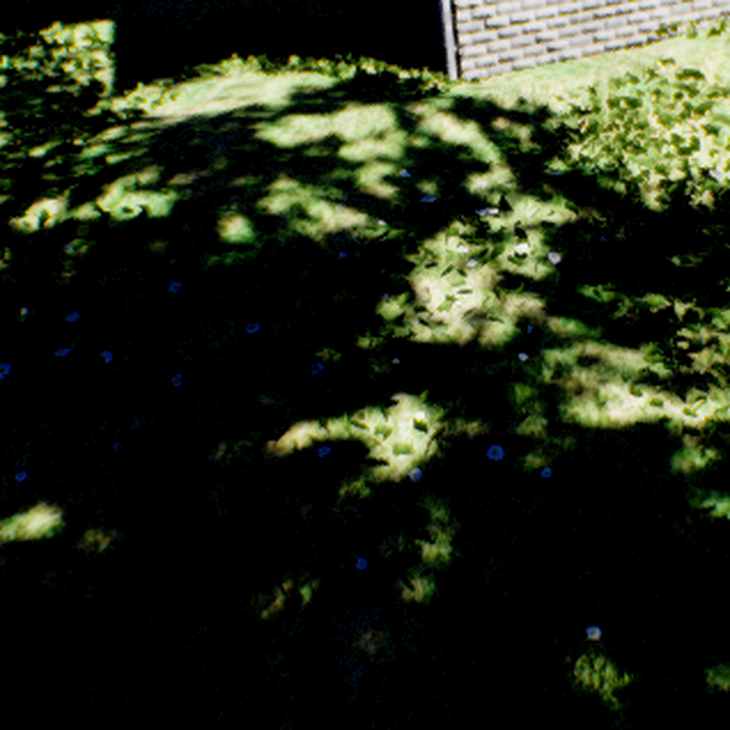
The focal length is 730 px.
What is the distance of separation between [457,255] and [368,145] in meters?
1.29

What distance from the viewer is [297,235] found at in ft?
16.2

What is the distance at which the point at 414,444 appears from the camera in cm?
387

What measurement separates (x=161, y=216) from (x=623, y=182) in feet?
10.5

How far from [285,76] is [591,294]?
4113 mm

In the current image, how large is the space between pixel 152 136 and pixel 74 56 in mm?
3353

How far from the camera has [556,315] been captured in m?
4.33

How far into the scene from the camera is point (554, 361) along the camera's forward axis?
13.4 ft

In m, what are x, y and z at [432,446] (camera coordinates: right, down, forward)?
(0.37, 0.40, 3.84)

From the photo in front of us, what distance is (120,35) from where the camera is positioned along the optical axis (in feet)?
30.3

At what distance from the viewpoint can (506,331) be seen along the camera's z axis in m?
4.31

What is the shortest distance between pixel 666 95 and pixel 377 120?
236 cm

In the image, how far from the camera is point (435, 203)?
5.01 m

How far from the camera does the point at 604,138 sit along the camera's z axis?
5255 millimetres

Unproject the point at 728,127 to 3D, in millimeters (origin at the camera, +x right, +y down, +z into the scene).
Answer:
(2878, -1870, 5203)

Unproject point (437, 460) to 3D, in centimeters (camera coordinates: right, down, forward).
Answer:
(39, 46, 377)

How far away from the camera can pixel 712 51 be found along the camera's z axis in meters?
5.87

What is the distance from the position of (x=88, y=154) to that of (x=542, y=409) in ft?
15.0
